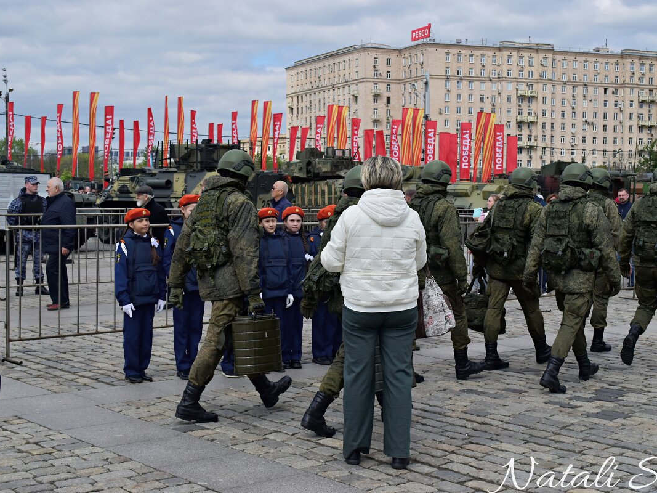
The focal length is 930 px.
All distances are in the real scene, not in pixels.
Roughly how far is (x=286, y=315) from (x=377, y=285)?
3.81 m

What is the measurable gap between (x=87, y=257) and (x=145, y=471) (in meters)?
6.90

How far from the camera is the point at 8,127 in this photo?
47016 mm

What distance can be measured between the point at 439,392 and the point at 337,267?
8.75 ft

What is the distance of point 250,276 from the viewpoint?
6.92m

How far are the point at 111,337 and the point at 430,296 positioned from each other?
561cm

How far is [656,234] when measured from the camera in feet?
30.7

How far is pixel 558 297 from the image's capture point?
937 cm

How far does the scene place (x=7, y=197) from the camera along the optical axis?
2626cm

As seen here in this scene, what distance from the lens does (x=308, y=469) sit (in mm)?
5850

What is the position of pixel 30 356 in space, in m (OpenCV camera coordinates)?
(-3.21, 1.18, 10.05)

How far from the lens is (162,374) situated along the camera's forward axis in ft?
29.9

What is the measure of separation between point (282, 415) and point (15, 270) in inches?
245

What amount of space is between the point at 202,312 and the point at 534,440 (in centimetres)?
377

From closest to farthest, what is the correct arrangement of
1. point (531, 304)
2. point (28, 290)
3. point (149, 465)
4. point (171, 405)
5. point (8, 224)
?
point (149, 465) < point (171, 405) < point (531, 304) < point (28, 290) < point (8, 224)

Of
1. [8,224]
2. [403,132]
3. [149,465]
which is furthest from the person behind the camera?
[403,132]

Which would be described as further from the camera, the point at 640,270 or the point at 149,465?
the point at 640,270

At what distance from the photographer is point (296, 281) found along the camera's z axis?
31.8 feet

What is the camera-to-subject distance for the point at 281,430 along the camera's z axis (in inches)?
270

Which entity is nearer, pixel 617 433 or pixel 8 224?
pixel 617 433

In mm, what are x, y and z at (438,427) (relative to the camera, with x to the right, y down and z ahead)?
(824, 1355, 6926)

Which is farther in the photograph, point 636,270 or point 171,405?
point 636,270

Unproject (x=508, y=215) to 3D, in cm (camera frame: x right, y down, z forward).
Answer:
(178, -31, 913)
